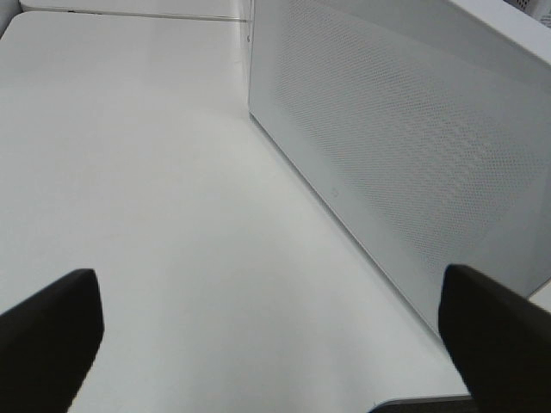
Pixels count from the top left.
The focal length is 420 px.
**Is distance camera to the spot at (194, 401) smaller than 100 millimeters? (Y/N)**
N

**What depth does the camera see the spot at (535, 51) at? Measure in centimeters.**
20.6 centimeters

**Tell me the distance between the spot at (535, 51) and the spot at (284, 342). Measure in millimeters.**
273 millimeters

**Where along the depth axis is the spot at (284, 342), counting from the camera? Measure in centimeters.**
35.7 centimeters

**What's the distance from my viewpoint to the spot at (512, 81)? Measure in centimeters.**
22.2 centimeters

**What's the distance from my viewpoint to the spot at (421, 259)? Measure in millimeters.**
340 millimeters

